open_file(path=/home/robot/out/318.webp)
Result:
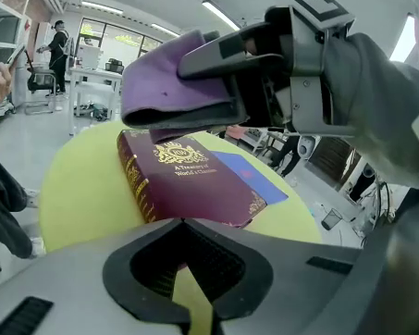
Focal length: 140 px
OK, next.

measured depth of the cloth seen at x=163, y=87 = 5.2 inches
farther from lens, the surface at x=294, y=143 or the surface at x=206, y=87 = the surface at x=294, y=143
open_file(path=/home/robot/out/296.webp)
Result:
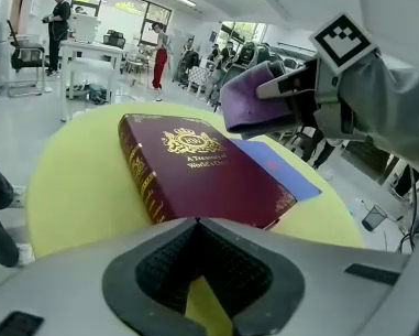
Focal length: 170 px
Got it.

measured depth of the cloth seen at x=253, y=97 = 11.2 inches
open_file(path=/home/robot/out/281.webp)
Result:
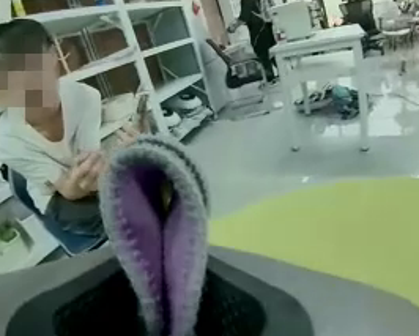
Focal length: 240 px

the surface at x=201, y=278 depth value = 3.7 inches
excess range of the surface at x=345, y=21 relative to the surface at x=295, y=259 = 159.1 inches
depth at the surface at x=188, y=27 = 97.5 inches
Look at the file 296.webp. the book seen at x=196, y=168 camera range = 7.8 inches
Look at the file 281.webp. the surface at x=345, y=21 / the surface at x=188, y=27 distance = 158.9 inches
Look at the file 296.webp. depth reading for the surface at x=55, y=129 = 48.3 inches
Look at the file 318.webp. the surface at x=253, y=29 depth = 3.6 inches
